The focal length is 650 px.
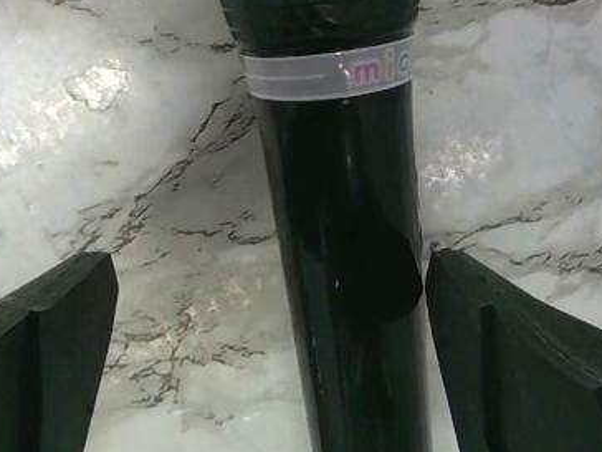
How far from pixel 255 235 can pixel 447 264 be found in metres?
0.06

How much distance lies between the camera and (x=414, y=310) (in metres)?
0.15

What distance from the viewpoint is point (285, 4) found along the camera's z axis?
0.374 feet

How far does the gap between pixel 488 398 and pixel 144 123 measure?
105 mm

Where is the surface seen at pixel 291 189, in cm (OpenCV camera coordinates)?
(-0.2, -0.8, 13.3)

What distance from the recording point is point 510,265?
181mm

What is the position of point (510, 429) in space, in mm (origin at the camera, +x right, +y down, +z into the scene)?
(31, 30, 98)

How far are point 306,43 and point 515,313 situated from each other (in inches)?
2.32

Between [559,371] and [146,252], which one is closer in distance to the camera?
[559,371]

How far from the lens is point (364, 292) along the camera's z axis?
14.0 cm

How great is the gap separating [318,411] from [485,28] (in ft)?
0.34

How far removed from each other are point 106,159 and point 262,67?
0.06 meters

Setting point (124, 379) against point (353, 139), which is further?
point (124, 379)

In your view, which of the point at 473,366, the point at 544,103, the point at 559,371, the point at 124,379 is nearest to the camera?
the point at 559,371

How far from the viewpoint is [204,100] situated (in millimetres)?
163

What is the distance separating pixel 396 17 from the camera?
0.392 feet

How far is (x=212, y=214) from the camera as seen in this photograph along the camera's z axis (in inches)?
6.82

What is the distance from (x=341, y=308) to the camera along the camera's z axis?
142 mm

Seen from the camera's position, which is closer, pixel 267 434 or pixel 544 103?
pixel 544 103

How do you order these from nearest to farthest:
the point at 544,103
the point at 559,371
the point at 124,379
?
the point at 559,371 → the point at 544,103 → the point at 124,379

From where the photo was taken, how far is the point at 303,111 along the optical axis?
0.12m

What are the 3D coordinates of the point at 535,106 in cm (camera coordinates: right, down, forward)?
(6.0, -3.1, 16.5)

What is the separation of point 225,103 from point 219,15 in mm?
22
